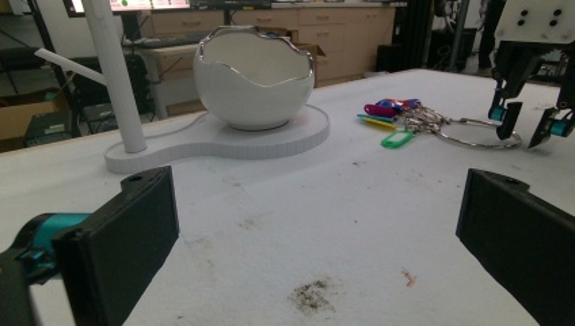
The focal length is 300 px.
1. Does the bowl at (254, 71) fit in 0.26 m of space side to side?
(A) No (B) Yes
B
